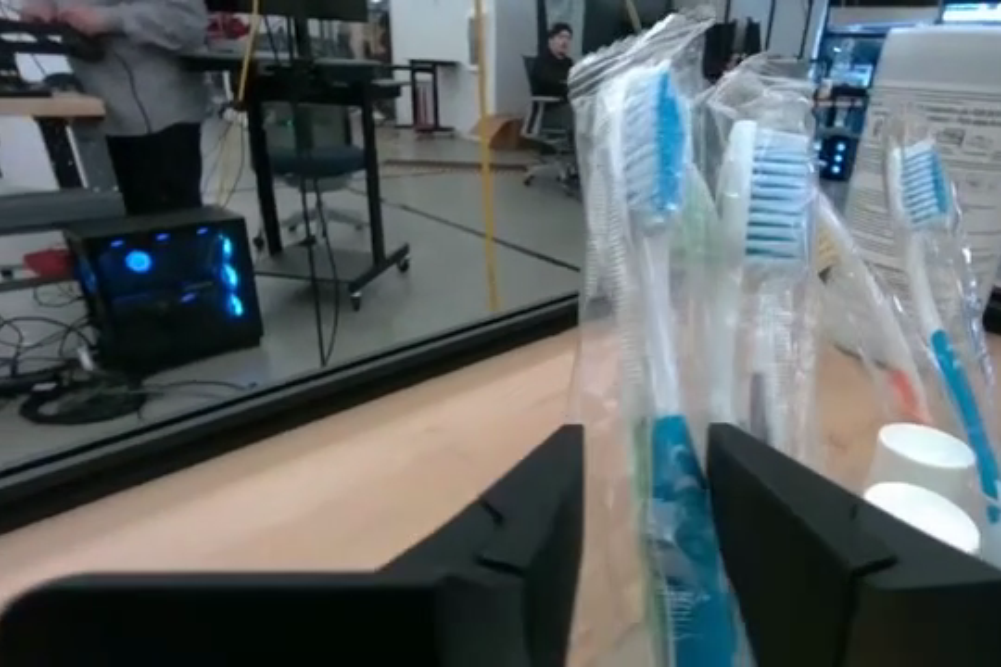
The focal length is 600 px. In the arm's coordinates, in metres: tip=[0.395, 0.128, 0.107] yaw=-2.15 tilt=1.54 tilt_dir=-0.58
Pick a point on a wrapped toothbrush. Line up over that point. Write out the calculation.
Wrapped toothbrush: pixel (660, 486)
Spot straight below the gripper: (642, 444)
Gap right in the image ~ 0.004 m
Gap up in the image ~ -0.004 m
Image right, in the arm's axes = (cos(yaw), sin(yaw)) = (cos(-2.15), sin(-2.15)) = (-0.547, -0.837)
Image up, in the arm's axes = (-sin(yaw), cos(yaw)) = (0.837, -0.547)
Move = gap right * image right + gap up * image up = 0.004 * (-0.547, -0.837) + (-0.004) * (0.837, -0.547) = (-0.006, -0.001) m
Target = tip + move = (0.395, 0.128) + (-0.006, -0.001) = (0.389, 0.127) m
Distance to move = sqrt((-0.006)**2 + (-0.001)**2) = 0.006 m
Lined up to begin with (within 0.02 m)? 0.006 < 0.02, so yes
